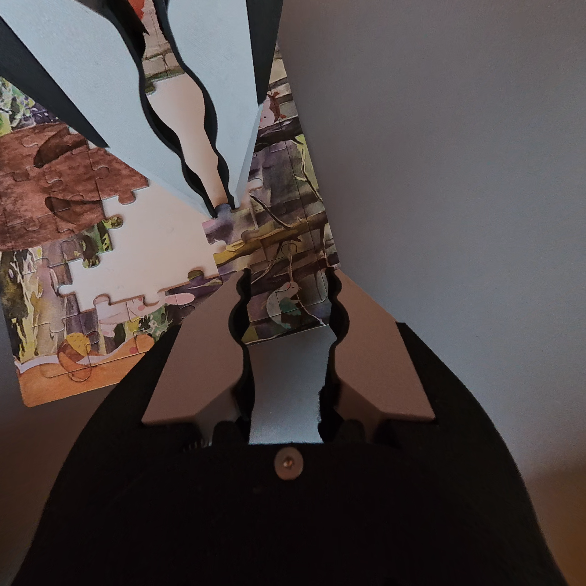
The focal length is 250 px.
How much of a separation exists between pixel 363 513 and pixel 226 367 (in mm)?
49

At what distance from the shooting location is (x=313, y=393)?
155 millimetres

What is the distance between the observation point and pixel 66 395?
15.6 centimetres

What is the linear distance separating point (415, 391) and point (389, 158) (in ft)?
0.491

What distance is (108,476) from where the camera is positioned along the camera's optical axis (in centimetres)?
5.2

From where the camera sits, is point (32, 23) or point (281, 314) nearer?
point (32, 23)

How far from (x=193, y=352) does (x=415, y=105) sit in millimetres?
199

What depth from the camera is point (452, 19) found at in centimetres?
16.2

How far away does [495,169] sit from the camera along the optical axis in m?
0.159

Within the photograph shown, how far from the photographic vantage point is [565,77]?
0.160m

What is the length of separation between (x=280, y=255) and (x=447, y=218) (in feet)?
0.363

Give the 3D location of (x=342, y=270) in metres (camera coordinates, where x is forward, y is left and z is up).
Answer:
(0.158, -0.032, 0.014)

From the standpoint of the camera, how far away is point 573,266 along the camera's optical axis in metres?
0.156

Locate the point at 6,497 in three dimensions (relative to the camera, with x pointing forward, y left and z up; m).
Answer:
(0.154, 0.179, -0.128)

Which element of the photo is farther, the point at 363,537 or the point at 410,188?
the point at 410,188

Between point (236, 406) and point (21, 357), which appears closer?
point (236, 406)

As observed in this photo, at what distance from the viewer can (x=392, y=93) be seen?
0.530 ft

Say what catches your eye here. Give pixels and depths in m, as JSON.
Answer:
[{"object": "painted bird", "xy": [283, 298], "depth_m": 0.158}]
